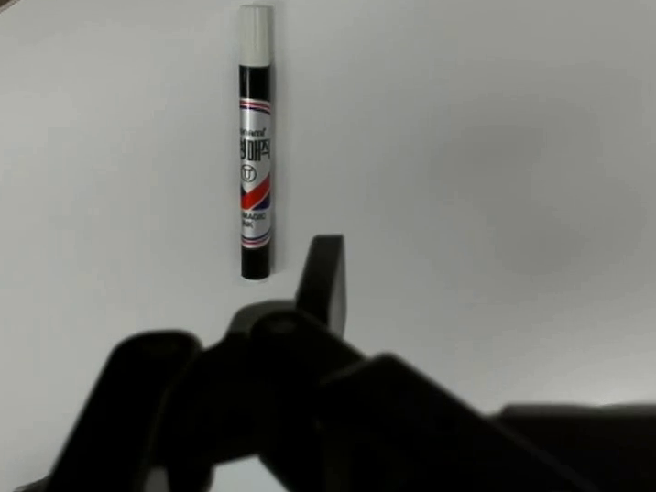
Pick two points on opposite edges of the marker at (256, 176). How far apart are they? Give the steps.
Real size ≈ 14.5 cm
Opposite edges: (255, 5), (257, 278)
Size in the image = √((257 - 255)² + (278 - 5)²) = 273 px
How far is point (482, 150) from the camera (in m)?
0.350
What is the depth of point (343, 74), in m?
0.341
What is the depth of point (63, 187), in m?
0.370
